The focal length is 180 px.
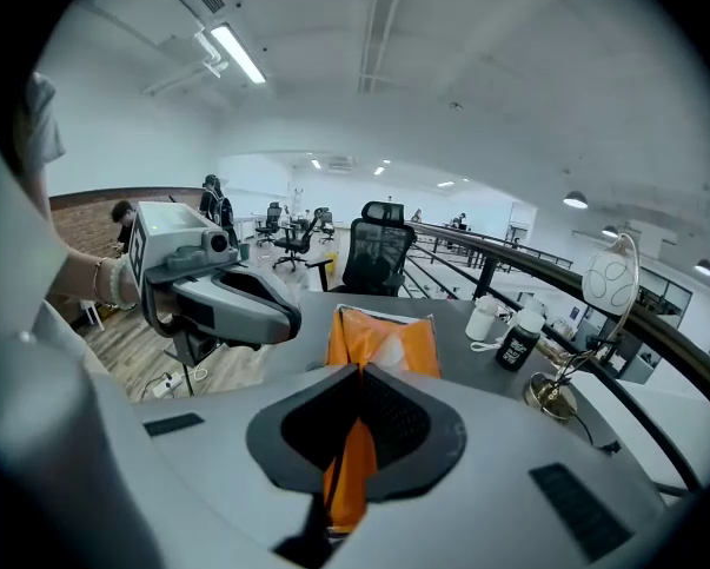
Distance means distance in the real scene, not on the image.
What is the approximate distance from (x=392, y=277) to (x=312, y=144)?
10.403 feet

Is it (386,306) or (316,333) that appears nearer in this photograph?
(316,333)

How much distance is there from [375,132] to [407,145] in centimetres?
60.3

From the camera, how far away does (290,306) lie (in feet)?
0.418

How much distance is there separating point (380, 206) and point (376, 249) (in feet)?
1.067

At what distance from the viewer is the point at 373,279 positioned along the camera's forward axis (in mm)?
1344

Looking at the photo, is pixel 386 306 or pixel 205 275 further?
pixel 386 306

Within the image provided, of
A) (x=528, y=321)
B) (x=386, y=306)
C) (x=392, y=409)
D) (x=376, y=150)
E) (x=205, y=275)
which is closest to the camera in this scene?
(x=392, y=409)

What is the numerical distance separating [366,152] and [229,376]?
11.528 ft

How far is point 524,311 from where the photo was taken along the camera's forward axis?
0.332m

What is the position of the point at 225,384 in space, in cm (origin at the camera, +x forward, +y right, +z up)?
(96.0, -86.6, -66.6)

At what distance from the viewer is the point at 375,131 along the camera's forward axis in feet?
7.995

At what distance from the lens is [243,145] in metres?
2.720

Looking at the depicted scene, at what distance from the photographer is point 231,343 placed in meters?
0.164

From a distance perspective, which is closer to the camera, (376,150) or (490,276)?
(490,276)

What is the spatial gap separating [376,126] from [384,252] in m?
2.665

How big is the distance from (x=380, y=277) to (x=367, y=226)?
0.395 metres

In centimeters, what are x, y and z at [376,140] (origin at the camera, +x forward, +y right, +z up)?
(252.2, 33.7, 244.7)

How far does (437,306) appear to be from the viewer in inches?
25.78

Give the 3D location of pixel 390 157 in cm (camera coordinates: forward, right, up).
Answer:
(262.6, 58.7, 218.3)

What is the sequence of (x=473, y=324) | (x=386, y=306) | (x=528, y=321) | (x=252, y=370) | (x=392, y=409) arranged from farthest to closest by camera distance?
1. (x=252, y=370)
2. (x=386, y=306)
3. (x=473, y=324)
4. (x=528, y=321)
5. (x=392, y=409)

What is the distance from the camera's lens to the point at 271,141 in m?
2.701

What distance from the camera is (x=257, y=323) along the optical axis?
0.110 m
